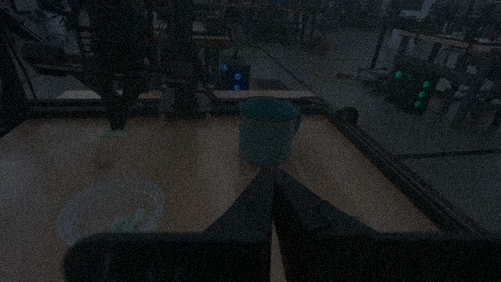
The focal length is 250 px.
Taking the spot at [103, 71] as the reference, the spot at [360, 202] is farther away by 4 inches.
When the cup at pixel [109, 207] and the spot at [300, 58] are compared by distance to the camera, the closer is the cup at pixel [109, 207].
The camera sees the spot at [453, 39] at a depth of 109 inches.
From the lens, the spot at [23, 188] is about 15 inches away.
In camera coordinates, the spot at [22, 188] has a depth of 15 inches.
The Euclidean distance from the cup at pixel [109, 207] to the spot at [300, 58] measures 184 inches.
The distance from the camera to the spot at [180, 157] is 19 inches.
